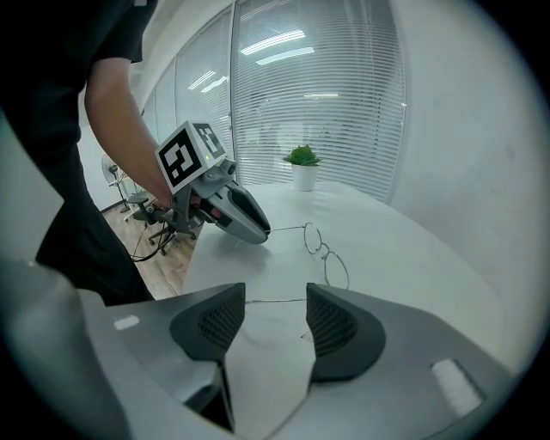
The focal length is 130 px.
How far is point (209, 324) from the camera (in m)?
0.05
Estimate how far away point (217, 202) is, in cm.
16.1
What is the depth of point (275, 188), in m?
0.54
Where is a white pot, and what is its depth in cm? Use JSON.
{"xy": [304, 176], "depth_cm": 47.1}
